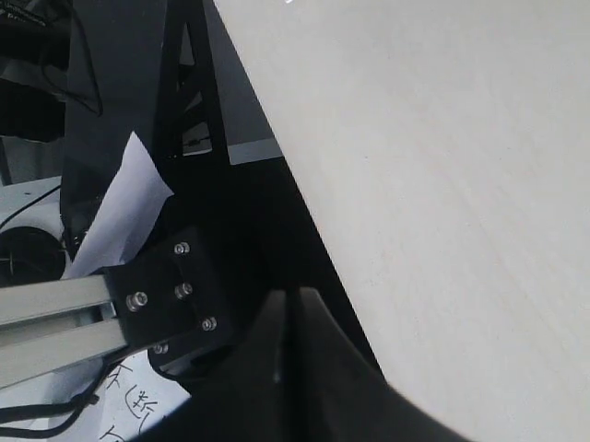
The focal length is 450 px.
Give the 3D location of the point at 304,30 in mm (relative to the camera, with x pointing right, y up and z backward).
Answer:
(8, 118, -316)

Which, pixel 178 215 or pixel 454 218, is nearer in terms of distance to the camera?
pixel 454 218

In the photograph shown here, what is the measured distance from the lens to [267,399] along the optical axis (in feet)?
0.227

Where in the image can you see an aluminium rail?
[56,319]

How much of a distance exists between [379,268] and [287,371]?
7.87 inches

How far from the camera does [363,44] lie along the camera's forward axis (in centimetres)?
29.7

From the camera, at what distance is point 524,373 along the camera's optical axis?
243 millimetres

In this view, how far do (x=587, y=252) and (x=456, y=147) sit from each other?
8.7cm

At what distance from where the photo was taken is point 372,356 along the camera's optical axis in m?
0.285

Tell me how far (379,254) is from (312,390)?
0.698 feet

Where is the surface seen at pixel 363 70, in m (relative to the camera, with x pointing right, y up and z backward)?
(0.046, 0.085, -0.296)

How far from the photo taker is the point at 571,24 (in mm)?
250

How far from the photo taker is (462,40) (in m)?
0.272

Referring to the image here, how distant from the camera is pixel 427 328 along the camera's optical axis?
265 millimetres

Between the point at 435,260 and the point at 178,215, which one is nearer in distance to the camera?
the point at 435,260

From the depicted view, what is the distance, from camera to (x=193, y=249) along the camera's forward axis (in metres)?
0.273

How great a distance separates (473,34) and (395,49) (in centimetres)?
4.5

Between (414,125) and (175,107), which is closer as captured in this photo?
(414,125)
